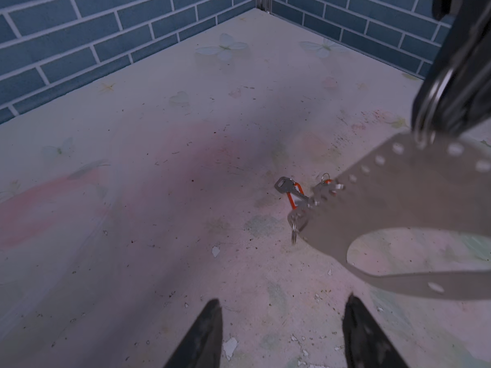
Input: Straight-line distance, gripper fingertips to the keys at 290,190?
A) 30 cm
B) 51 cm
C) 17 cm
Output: A) 30 cm
